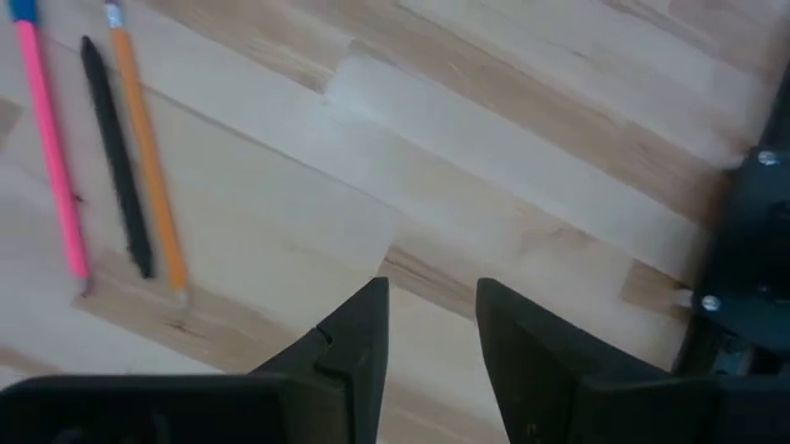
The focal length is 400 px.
For someone facing the lens head-on, which arm, left or right, could reach the black pencil located at (x=91, y=57) without crossing their body? Answer in JSON. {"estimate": "right"}
Trimming the image upward from its lower edge, which of the orange pencil located at (x=121, y=41) or the pink pen located at (x=69, y=228) is the last to be trimmed off? Answer in JSON. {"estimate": "the orange pencil"}
